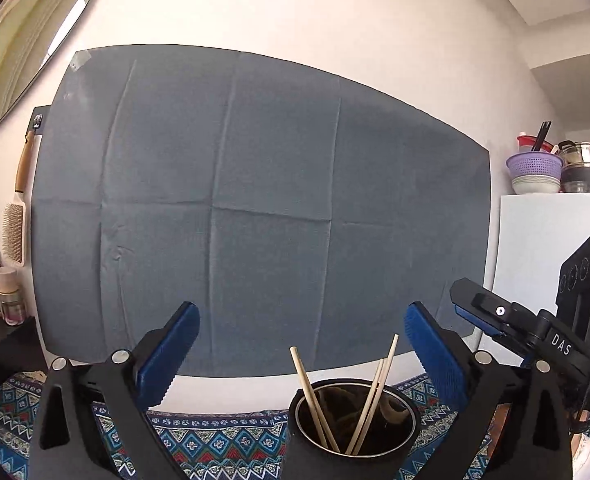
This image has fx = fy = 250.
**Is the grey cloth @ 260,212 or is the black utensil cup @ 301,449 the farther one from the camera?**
the grey cloth

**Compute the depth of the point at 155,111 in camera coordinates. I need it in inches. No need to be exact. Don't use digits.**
thirteen inches

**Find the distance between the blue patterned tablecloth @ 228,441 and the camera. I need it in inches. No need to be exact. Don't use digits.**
ten inches

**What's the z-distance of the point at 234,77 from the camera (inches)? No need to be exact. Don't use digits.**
fifteen inches

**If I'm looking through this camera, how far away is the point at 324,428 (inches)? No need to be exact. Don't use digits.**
seven inches

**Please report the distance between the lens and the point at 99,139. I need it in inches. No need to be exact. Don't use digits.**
twelve inches

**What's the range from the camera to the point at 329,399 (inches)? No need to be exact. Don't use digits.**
eight inches

